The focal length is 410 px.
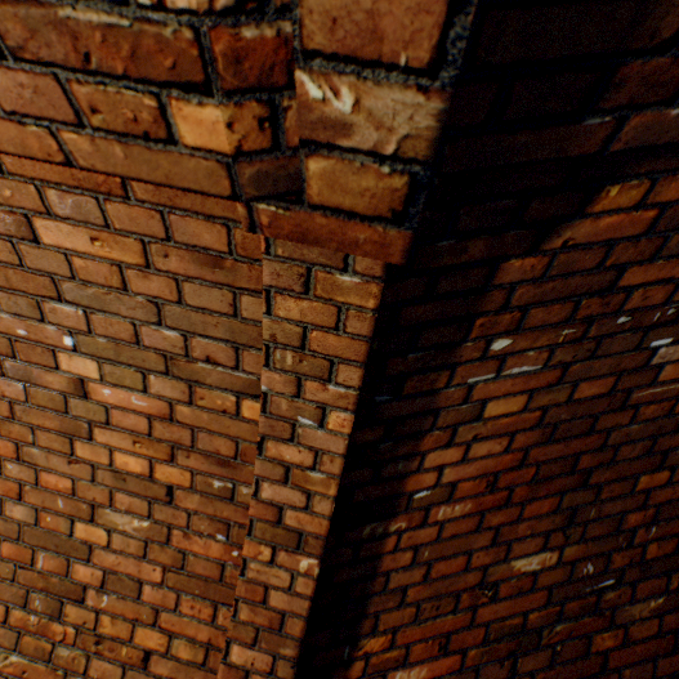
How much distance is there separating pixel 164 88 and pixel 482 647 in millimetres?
2188

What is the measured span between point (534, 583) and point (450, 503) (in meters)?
0.58

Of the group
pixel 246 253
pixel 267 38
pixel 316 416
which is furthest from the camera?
pixel 316 416

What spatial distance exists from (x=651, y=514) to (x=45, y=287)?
2472mm

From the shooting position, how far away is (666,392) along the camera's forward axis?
1608 millimetres

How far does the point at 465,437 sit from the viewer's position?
1.50 meters

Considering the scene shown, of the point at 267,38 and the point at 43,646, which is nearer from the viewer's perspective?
the point at 267,38

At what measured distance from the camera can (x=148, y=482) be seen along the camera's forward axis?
1488 millimetres

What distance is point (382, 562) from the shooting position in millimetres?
1628

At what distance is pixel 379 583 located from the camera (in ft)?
5.38

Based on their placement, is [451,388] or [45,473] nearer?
[451,388]

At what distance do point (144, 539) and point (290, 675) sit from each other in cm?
72

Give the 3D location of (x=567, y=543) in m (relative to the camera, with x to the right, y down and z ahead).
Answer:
(0.97, 0.87, 1.76)

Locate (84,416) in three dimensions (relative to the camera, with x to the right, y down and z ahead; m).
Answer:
(-0.89, 0.27, 1.43)

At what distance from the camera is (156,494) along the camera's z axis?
150cm

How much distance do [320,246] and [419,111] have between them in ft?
1.10

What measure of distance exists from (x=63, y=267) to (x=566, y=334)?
151cm

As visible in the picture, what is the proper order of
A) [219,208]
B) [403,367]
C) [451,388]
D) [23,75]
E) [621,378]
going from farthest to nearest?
[621,378] → [451,388] → [403,367] → [219,208] → [23,75]

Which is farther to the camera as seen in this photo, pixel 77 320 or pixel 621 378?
pixel 621 378

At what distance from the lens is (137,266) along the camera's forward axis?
1.05 meters

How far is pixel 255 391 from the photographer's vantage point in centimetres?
123

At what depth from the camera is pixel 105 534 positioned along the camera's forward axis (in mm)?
1582

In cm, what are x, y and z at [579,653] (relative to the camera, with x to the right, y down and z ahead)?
(104, 137, 178)
